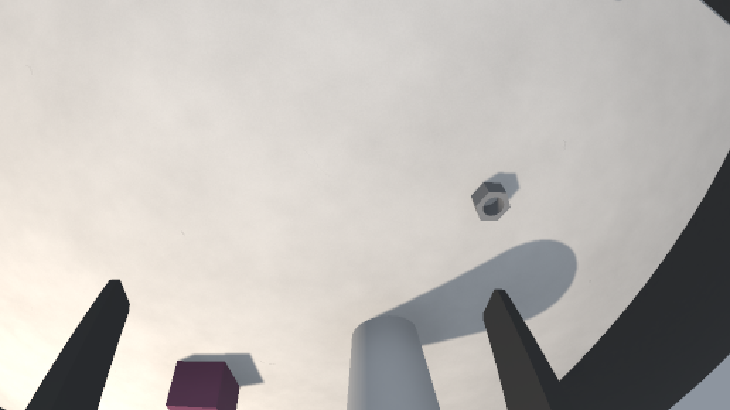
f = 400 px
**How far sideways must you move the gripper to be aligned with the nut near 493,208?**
Laterally, the nut near 493,208 lies away from the gripper tips by 105 millimetres right.

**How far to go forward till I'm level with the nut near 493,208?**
Measured along the approach axis, the fingertips are short of the nut near 493,208 by 105 millimetres.

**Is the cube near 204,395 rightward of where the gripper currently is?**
no

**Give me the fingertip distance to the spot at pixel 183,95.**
The spot at pixel 183,95 is located 130 millimetres from the end effector's fingertips.

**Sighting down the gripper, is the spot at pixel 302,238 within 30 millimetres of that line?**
no

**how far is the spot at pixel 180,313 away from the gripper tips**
The separation between the fingertips and the spot at pixel 180,313 measures 210 millimetres.

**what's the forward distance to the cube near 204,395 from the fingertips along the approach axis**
Only counting the approach direction, the cube near 204,395 is forward of the fingertip plane by 80 millimetres.

